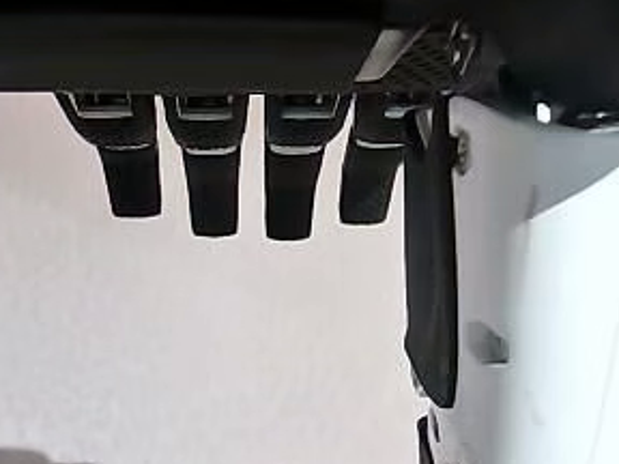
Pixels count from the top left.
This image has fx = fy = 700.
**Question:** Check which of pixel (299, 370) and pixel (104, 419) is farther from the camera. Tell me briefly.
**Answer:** I think pixel (299, 370).

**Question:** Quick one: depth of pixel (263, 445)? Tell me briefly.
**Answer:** I'd say 71.4 cm.

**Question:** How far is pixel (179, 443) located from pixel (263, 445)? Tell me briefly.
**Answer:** Roughly 9.4 cm in a straight line.

